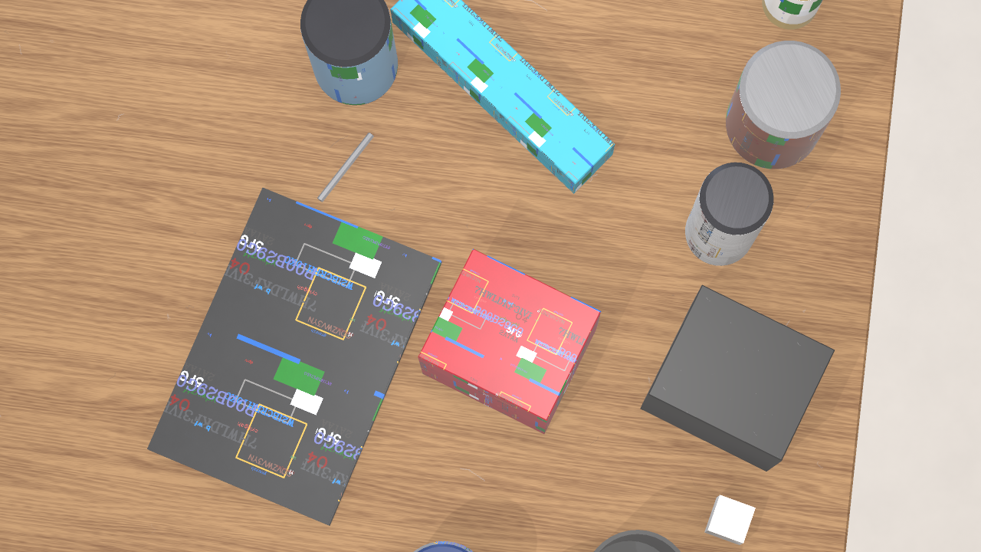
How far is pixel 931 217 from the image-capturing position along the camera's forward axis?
2.654 metres

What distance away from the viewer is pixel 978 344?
8.620 feet

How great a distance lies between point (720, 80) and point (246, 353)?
425 millimetres

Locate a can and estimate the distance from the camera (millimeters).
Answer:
(782,104), 1600 millimeters

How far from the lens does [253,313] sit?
1.677 metres

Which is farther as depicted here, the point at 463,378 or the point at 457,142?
the point at 457,142

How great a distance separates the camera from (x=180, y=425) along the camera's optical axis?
1663mm

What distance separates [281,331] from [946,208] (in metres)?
1.219

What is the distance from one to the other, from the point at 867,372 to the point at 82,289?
1.210 meters

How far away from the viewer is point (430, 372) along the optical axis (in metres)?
1.640

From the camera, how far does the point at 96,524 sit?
1.660 metres

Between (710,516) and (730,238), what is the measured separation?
0.731 feet

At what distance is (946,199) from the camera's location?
2.658 metres

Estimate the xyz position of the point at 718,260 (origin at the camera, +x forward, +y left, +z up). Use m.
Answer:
(1.664, -0.173, 0.012)

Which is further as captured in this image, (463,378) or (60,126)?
(60,126)

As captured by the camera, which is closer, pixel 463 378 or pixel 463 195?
pixel 463 378

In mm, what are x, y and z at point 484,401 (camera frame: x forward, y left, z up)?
(1650, 4, -94)

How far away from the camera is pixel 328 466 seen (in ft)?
5.435
